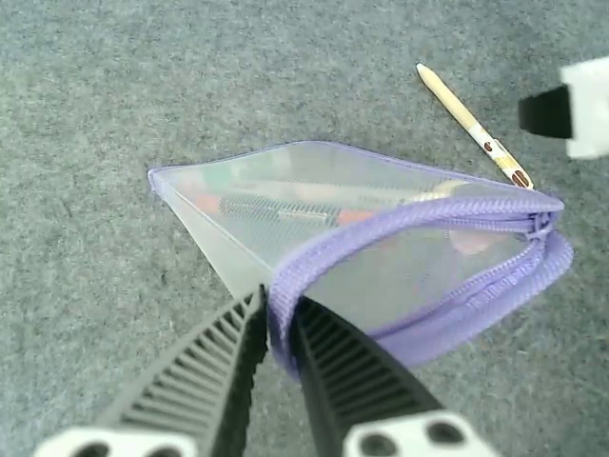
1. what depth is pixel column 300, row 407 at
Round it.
0.28 m
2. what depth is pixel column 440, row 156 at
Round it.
0.34 m
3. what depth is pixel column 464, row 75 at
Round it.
0.37 m
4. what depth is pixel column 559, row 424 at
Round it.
0.31 m
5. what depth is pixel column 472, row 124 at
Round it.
0.35 m
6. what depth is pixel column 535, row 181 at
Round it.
0.35 m
